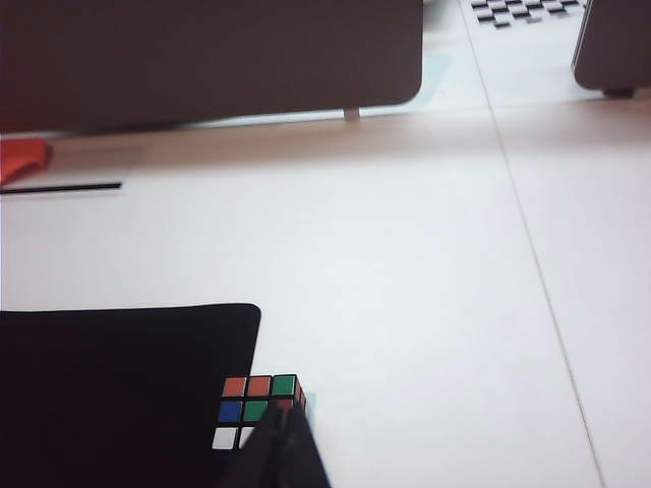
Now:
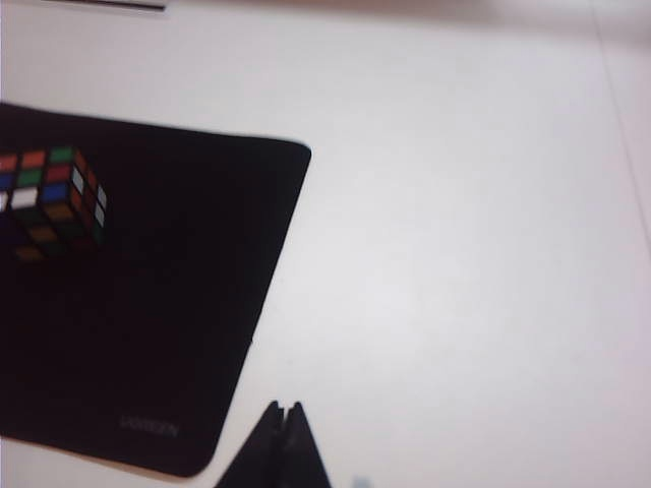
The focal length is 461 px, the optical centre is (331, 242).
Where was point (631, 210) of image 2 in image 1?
[546, 318]
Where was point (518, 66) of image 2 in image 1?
[433, 188]
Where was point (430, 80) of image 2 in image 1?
[359, 217]
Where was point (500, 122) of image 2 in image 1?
[424, 248]
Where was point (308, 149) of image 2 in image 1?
[255, 307]
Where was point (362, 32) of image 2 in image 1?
[296, 178]
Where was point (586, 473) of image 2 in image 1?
out of view
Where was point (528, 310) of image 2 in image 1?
[467, 441]
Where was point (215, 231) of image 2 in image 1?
[182, 412]
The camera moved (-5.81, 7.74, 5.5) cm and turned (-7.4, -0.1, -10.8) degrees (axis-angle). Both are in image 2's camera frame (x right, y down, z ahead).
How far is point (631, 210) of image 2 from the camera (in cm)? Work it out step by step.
Same point in image 1: (546, 318)
Lens distortion: small
Without the rotation = (546, 318) rotated by (7.4, 0.1, 10.8) degrees = (531, 296)
Disparity in x = 531 - 631 = -100 px
Pixels from centre = 531 - 331 = 200 px
Depth = (focal length × move right - pixels from centre × move ahead) / disparity = (461 × (-5.81) - 200 × 5.5) / (-100) = (-2678.41 - 1100) / (-100) = -3778.41 / (-100) = 37.8 cm
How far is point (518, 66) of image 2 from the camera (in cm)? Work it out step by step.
Same point in image 1: (433, 188)
Lens distortion: small
Without the rotation = (433, 188) rotated by (7.4, 0.1, 10.8) degrees = (450, 148)
Disparity in y = 148 - 66 = 82 px
Pixels from centre = 148 - 242 = -94 px
Depth = (focal length × move down - pixels from centre × move ahead) / disparity = (461 × 7.74 - (-94) × 5.5) / 82 = (3568.14 - (-517)) / 82 = 4085.14 / 82 = 49.8 cm
